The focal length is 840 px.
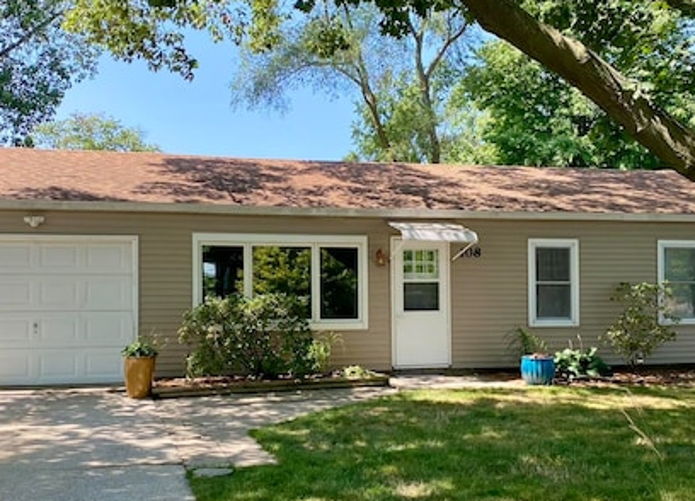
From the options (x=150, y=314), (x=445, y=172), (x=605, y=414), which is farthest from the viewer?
(x=445, y=172)

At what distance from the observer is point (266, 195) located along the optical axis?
42.1 feet

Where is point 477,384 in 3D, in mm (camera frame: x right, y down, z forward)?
(1867, 1908, 11942)

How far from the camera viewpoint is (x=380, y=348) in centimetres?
1295

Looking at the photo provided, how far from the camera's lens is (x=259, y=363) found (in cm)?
1183

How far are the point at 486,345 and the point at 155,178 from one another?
5.82 meters

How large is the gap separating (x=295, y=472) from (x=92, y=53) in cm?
2302

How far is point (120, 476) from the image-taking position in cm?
675

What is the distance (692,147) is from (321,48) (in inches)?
275

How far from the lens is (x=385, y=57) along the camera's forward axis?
1169 inches

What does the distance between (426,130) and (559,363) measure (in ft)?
64.9

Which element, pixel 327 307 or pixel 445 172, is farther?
pixel 445 172

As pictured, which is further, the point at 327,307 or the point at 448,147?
the point at 448,147

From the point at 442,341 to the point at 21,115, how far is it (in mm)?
18754

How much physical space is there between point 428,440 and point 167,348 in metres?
5.55

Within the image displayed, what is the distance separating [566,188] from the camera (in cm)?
1481

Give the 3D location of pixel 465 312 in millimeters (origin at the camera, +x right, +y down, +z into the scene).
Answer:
(1878, 982, 13192)

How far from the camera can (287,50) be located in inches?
1109

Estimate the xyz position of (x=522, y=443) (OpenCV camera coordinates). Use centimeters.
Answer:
(158, 175, 754)

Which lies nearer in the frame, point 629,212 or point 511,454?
point 511,454

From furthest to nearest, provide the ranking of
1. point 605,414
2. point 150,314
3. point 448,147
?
point 448,147 > point 150,314 > point 605,414

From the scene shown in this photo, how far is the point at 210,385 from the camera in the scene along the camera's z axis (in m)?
11.4

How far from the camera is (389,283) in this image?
1295cm
